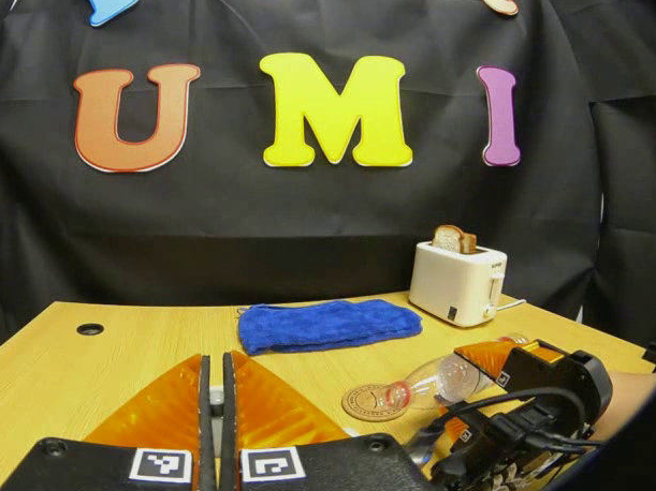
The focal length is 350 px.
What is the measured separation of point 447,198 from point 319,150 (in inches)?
13.04

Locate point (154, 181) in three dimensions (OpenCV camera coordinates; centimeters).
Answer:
(-35.4, -14.9, 62.8)

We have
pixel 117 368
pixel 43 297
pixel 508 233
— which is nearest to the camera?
pixel 117 368

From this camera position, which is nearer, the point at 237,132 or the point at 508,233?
the point at 237,132

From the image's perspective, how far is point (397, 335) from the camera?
59.7cm

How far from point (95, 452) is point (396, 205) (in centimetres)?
74.4

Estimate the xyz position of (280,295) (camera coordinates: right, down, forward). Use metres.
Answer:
(-0.099, 0.124, 0.736)

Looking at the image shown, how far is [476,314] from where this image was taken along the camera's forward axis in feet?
2.02

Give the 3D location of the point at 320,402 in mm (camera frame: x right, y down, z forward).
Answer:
(6, 231, 408)

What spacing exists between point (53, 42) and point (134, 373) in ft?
2.94

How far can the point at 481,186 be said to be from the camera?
800mm

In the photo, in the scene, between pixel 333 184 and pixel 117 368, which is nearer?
pixel 117 368

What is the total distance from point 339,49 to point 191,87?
362mm

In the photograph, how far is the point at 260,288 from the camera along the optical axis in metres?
0.72

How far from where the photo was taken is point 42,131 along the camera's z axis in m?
0.53

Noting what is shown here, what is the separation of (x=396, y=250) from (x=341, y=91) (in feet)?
1.37

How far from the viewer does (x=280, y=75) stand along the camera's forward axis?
665mm

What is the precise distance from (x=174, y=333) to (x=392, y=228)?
20.12 inches

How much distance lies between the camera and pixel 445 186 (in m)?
0.77

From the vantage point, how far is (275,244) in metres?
0.70

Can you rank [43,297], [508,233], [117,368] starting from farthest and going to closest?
[508,233]
[43,297]
[117,368]

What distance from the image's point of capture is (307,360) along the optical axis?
51.5 cm
